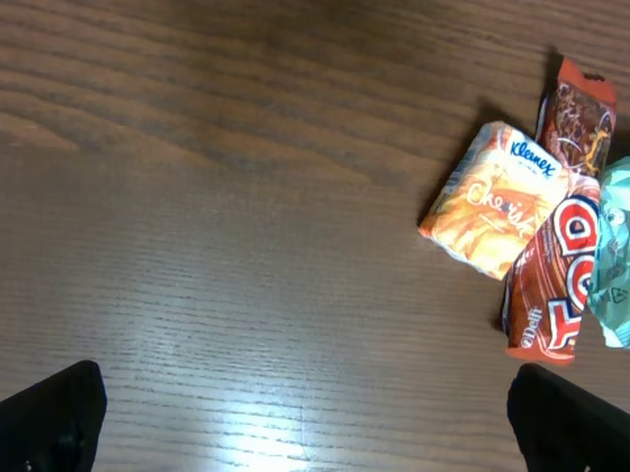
What's the range from the camera to the spot at pixel <622, 34>, in millimeters?
I'd estimate 262 millimetres.
What's the distance to the spot at pixel <544, 214> from the camera position, in millimeters?
236 millimetres, roughly.
Distance of the spot at pixel <272, 227> from the lens, in millimeters?
It's roughly 245 millimetres from the lens.
Where along the depth axis is the spot at pixel <450, 104>, counting from the camera, in millimeters?
Looks like 251 millimetres.
dist the spot at pixel <601, 32> to the spot at pixel <272, 227>, in millimeters?
It comes to 232 millimetres.
The spot at pixel <601, 32>: less than 400 millimetres from camera? Return a boolean.
true
What's the depth to the spot at pixel <597, 157>, in millimeters?
About 241 millimetres from the camera.
